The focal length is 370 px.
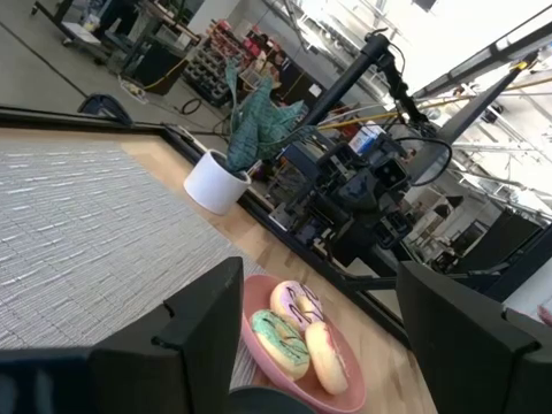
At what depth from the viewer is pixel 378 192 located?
1.923 ft

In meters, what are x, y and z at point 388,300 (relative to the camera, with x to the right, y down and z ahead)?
(0.240, 0.200, 0.783)

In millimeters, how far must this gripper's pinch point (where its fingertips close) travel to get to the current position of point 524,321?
52

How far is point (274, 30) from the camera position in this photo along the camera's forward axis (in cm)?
432.5

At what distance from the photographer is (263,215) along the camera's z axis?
719 mm

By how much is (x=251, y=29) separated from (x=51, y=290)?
4.565 m

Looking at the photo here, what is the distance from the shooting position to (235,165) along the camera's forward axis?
2.069 ft

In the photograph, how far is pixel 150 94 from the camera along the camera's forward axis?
348.8cm

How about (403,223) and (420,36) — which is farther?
(420,36)

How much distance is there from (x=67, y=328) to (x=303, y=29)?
4.713 meters

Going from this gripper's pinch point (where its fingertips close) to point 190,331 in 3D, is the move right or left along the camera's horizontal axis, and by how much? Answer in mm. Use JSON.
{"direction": "left", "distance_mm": 29}

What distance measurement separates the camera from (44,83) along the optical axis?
2.355m

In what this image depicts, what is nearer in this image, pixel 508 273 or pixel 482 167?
pixel 508 273

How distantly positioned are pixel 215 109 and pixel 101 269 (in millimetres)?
4255

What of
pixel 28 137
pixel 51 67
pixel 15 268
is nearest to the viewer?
pixel 15 268

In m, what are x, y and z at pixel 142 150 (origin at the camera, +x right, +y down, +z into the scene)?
(-0.218, -0.093, 0.619)

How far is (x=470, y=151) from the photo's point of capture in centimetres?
423.5

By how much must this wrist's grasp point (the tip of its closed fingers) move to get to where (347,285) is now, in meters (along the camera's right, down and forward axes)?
(0.124, 0.131, 0.600)

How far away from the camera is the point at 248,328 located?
0.367 meters

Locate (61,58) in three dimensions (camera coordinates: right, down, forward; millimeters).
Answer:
(-1589, -1106, 2819)

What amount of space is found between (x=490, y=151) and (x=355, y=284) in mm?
4179

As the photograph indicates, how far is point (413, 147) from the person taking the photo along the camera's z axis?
62.2 centimetres

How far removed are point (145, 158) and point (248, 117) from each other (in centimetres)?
17.8

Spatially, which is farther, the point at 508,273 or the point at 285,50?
the point at 285,50

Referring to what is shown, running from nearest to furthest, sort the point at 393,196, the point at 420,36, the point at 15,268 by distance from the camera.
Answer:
the point at 15,268, the point at 393,196, the point at 420,36

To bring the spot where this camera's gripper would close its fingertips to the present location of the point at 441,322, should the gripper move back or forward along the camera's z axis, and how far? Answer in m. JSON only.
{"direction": "back", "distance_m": 0.028}

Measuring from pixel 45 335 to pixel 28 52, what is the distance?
2959mm
